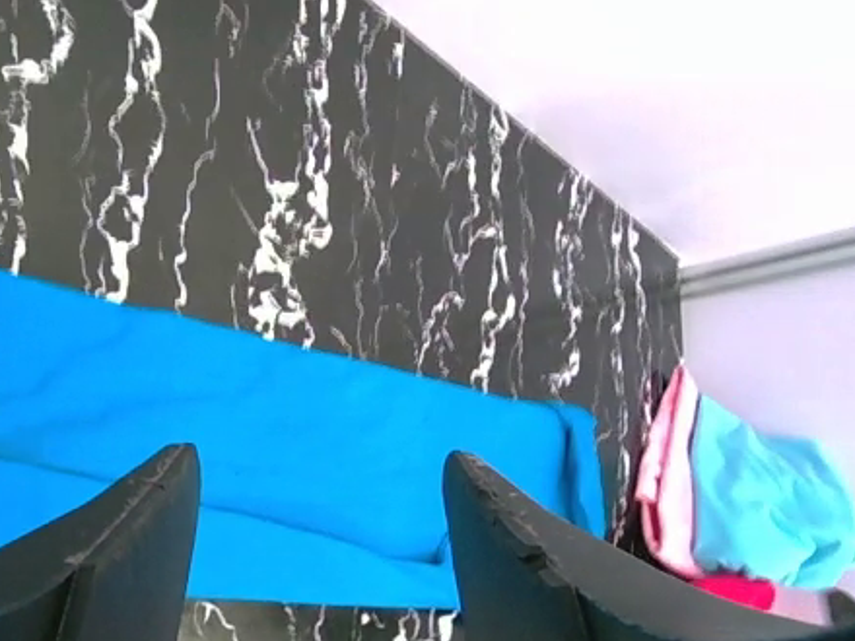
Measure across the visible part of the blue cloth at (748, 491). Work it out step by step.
True size ≈ 14.4 cm
Opposite edges: (694, 491), (846, 491)
Size in pixels = 846 - 694 = 152 px
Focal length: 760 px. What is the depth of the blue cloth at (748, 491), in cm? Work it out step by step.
Distance = focal length · true size / size in pixels = 760 · 14.4 / 152 = 72.0 cm
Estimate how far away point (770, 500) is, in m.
0.742
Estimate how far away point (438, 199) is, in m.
0.591
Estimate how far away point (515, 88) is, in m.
0.652
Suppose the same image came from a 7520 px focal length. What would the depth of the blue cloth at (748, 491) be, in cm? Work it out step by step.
Distance = focal length · true size / size in pixels = 7520 · 14.4 / 152 = 712.4 cm
